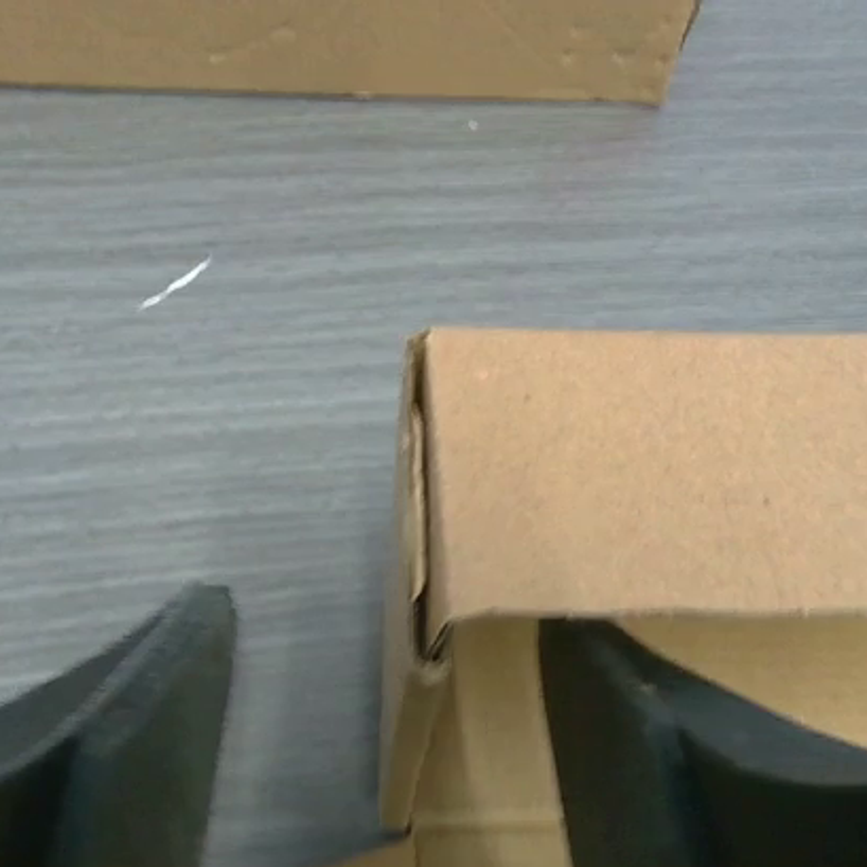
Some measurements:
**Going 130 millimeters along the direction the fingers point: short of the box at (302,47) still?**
yes

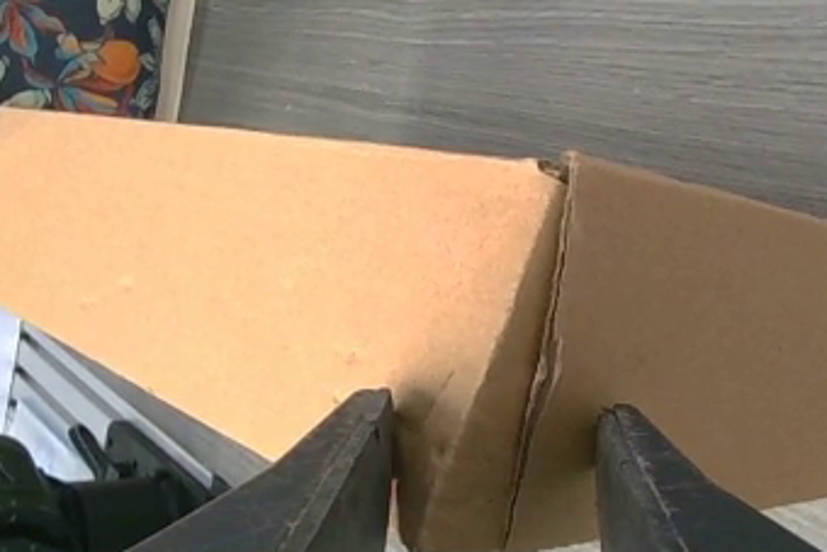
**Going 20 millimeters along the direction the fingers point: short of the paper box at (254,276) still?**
yes

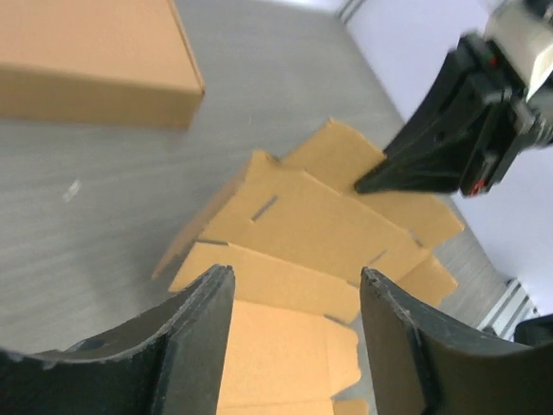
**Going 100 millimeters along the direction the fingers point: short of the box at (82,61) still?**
yes

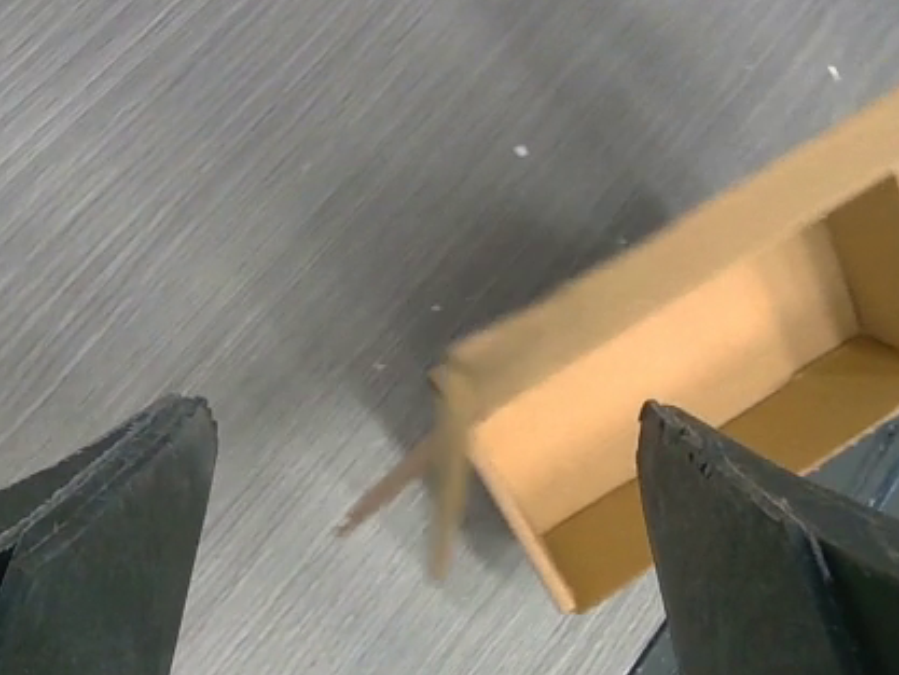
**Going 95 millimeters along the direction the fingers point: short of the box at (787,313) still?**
yes

